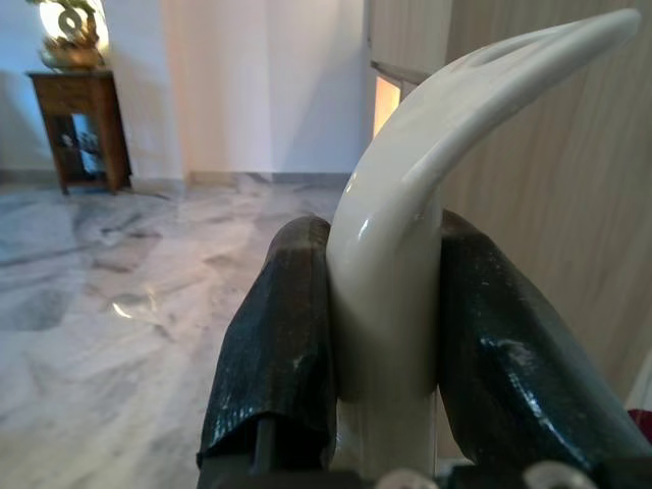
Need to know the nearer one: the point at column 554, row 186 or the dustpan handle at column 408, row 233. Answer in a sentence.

Depth-wise, of the point at column 554, row 186 and the dustpan handle at column 408, row 233, the nearer is the dustpan handle at column 408, row 233.

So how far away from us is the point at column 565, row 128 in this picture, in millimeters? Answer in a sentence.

From the viewpoint of this photo, the point at column 565, row 128 is 567 mm away.

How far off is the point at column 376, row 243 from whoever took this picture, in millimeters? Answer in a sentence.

Relative to the camera, the point at column 376, row 243 sits at a depth of 62 mm.

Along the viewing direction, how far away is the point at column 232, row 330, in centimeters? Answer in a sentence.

The point at column 232, row 330 sits 6.3 cm from the camera.

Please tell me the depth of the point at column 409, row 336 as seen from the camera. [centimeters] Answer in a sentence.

The z-distance from the camera to the point at column 409, row 336 is 6.8 cm.

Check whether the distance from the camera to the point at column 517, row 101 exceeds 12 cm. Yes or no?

no

